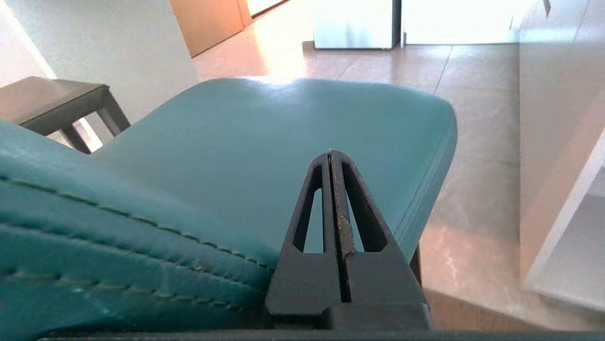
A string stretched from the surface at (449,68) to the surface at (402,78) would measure 28.5 cm.
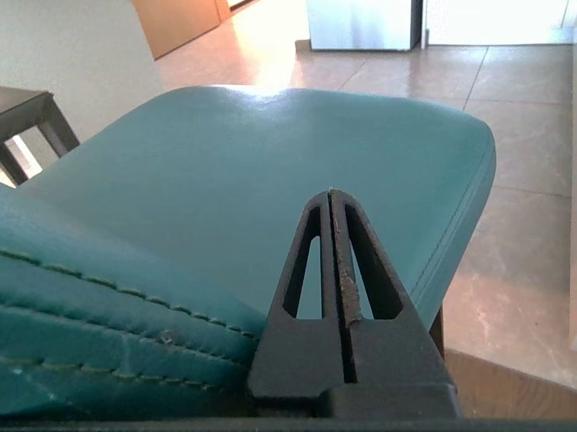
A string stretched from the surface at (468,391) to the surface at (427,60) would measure 178.9 cm.
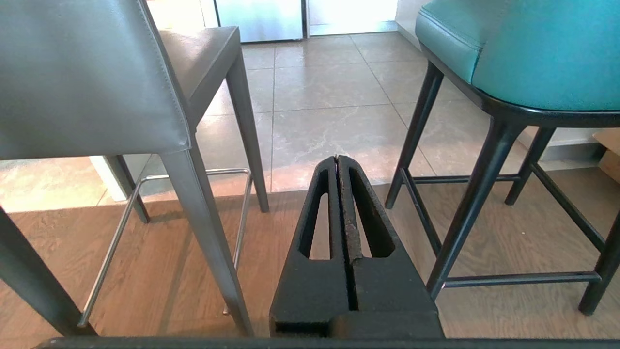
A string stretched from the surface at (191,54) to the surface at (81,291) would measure 72.1 cm.
